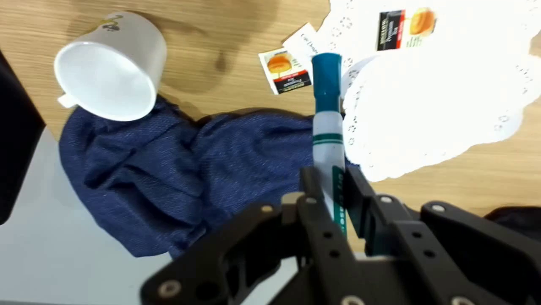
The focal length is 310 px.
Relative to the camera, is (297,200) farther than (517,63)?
No

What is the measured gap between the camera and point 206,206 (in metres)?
0.469

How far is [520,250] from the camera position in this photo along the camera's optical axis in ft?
0.316

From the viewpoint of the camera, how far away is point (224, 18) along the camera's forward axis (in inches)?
13.71

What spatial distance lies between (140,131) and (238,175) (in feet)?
0.479

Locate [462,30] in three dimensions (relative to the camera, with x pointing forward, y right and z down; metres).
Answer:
(0.346, 0.211, -0.137)

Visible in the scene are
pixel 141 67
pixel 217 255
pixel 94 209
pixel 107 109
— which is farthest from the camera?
pixel 94 209

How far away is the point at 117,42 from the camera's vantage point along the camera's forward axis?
288 mm

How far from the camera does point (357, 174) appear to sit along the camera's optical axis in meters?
0.156

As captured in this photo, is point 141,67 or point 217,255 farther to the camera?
point 141,67

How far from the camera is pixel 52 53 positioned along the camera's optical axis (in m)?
0.385

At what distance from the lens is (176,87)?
0.422 m

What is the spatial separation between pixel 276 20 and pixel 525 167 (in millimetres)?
489

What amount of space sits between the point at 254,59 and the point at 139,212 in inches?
10.15

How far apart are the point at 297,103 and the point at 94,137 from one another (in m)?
0.302

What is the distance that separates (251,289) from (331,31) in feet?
1.033

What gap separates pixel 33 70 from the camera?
40.5 centimetres

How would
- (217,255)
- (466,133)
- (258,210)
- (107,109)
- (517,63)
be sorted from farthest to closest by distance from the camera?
1. (466,133)
2. (517,63)
3. (107,109)
4. (258,210)
5. (217,255)

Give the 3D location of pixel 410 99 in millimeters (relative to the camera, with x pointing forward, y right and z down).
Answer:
(412, 182, -71)

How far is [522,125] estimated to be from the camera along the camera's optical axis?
0.455 m

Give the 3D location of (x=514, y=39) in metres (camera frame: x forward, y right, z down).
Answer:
(0.350, 0.272, -0.128)

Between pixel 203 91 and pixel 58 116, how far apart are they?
0.758 ft

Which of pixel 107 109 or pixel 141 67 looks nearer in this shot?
pixel 141 67
